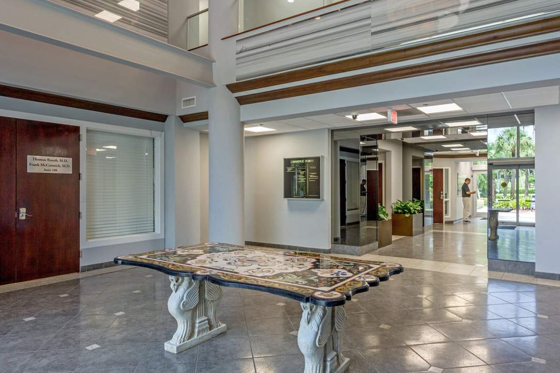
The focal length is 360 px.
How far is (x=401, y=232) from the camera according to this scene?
10611 millimetres

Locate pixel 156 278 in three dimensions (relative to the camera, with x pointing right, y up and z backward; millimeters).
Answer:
(-2003, -1503, -6109)

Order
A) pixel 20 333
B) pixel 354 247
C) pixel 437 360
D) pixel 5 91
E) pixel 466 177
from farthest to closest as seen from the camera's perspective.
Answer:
pixel 466 177 → pixel 354 247 → pixel 5 91 → pixel 20 333 → pixel 437 360

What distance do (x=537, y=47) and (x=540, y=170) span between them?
2757 mm

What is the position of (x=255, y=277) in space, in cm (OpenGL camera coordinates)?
(-18, -69, -278)

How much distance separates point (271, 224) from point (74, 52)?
516 centimetres

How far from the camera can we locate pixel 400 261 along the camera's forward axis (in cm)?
723

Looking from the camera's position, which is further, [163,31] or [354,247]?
[354,247]

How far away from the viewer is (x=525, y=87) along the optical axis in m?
4.03

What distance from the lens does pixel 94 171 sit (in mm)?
6883

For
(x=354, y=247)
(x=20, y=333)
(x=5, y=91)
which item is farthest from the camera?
(x=354, y=247)

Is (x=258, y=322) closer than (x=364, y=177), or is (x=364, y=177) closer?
(x=258, y=322)

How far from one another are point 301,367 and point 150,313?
2.20 metres

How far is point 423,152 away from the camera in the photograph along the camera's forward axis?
11.9 metres

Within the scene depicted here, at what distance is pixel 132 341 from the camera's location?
3.65 metres

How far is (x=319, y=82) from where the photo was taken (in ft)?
17.3

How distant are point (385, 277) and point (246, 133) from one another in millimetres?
6403

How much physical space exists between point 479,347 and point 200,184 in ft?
21.3

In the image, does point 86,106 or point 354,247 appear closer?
point 86,106

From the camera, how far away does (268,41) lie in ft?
18.6

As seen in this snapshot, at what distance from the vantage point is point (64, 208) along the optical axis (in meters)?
6.41

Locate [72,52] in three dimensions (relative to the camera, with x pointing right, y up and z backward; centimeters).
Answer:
(-339, 221, -610)

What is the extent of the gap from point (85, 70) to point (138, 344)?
485cm
